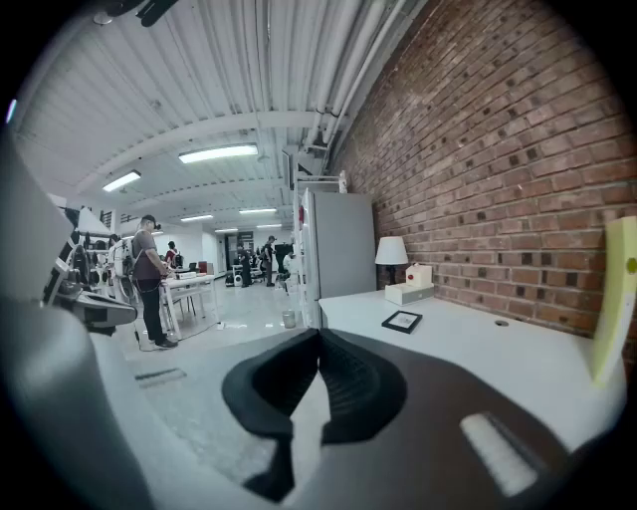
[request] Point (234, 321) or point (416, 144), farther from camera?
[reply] point (234, 321)
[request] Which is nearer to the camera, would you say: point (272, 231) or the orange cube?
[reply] No orange cube in view, so I can't say.
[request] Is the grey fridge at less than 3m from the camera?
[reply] yes
